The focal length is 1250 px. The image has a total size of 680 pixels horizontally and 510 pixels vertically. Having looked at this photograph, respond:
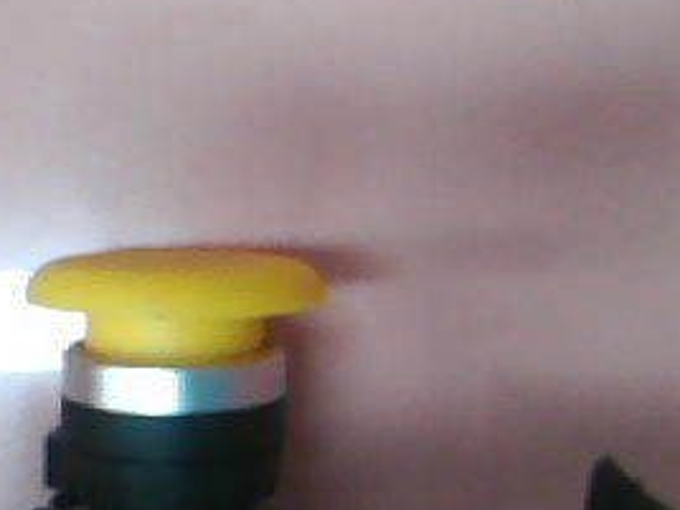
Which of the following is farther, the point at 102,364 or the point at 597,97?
the point at 597,97

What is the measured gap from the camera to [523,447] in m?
0.185

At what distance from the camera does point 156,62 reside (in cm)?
18.3

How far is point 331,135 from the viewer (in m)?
0.185

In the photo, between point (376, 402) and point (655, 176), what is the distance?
0.167 feet

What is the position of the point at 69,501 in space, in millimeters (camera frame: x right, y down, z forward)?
(-35, 32, 158)

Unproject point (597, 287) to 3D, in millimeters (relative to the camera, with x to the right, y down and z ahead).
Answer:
(36, 5, 186)

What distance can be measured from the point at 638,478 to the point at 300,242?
0.191ft

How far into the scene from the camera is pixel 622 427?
0.186 meters

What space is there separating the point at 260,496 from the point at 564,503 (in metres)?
0.052

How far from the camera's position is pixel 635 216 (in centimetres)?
18.7

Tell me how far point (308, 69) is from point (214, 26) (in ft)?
0.050

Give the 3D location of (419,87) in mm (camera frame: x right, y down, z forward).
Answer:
(11, -24, 185)

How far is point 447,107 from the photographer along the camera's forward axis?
18.5 cm

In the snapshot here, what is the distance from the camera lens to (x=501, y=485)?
185mm

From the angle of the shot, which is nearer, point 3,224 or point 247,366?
point 247,366

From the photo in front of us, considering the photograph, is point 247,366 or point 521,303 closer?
point 247,366

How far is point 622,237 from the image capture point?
186 millimetres

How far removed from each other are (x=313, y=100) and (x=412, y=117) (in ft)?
0.048

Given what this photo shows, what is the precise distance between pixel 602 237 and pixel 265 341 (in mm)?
56

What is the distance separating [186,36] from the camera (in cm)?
18.4
